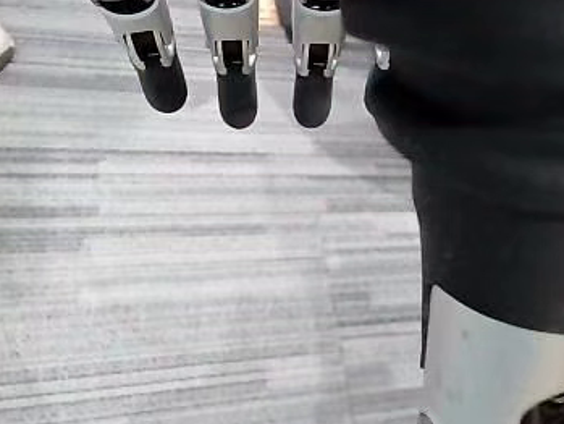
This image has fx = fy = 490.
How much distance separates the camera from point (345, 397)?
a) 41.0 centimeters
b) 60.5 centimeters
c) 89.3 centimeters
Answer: b)
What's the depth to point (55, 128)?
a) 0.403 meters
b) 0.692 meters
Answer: b)
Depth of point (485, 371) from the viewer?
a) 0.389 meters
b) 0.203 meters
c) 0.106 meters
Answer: c)
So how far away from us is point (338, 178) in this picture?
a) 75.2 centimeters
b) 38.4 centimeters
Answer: a)
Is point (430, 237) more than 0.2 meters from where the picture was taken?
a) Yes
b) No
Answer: b)
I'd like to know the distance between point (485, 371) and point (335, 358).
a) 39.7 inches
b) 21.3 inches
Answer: b)
